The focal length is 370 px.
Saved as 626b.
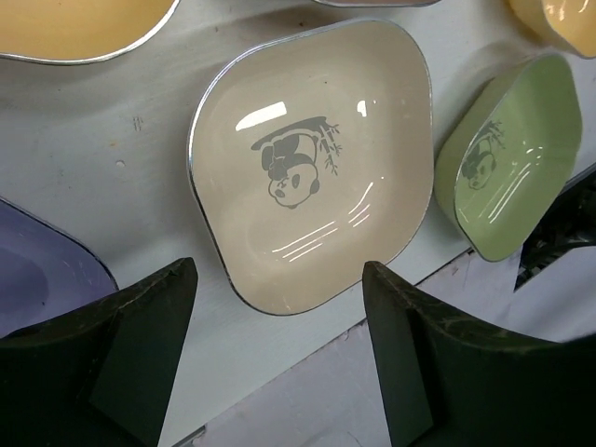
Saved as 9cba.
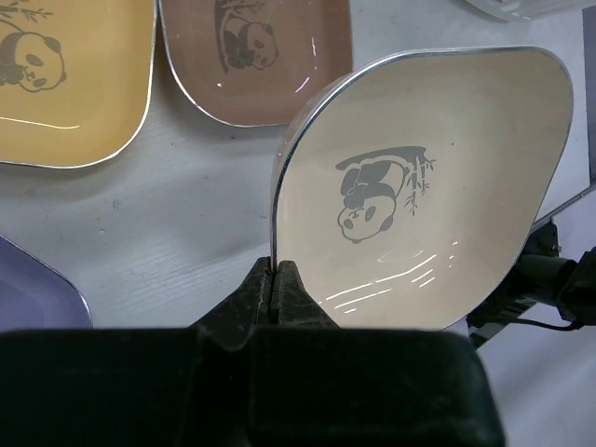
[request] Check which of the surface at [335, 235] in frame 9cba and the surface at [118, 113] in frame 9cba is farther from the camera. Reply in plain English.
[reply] The surface at [118, 113] in frame 9cba is the more distant one.
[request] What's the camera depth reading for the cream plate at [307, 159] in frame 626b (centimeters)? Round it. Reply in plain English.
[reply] I'd estimate 22 centimetres.
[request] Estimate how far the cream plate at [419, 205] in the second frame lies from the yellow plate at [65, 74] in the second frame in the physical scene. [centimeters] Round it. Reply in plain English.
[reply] I get 23 centimetres.
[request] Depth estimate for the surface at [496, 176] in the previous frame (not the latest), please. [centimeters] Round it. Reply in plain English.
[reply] Somewhere near 33 centimetres.
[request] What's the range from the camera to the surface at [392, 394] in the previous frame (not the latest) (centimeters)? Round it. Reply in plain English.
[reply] About 10 centimetres from the camera.
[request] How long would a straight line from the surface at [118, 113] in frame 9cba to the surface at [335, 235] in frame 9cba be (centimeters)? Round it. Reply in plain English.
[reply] It's about 16 centimetres.
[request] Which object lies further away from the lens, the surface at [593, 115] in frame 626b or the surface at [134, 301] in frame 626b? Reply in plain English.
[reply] The surface at [593, 115] in frame 626b, I'd say.
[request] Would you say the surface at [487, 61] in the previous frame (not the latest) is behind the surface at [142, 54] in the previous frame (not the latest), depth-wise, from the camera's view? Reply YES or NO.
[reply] YES.
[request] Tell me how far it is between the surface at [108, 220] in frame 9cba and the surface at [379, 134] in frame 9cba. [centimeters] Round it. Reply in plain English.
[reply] Looks like 19 centimetres.
